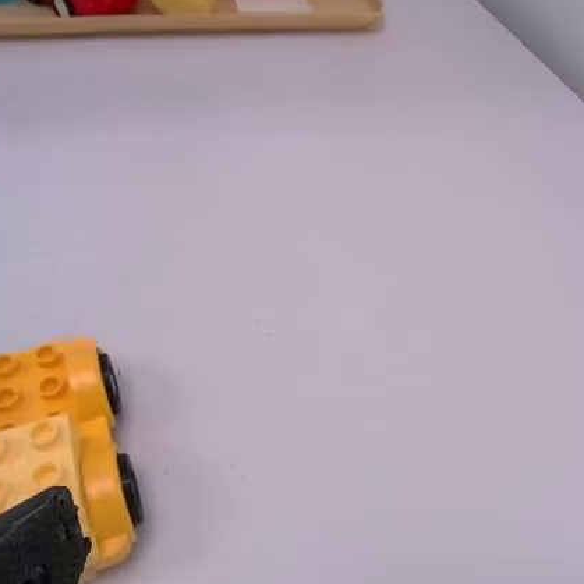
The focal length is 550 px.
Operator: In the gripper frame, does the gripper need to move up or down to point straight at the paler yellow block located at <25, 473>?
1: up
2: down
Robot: 2
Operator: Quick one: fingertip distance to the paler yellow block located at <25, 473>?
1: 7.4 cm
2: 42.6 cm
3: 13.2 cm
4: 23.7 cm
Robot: 3
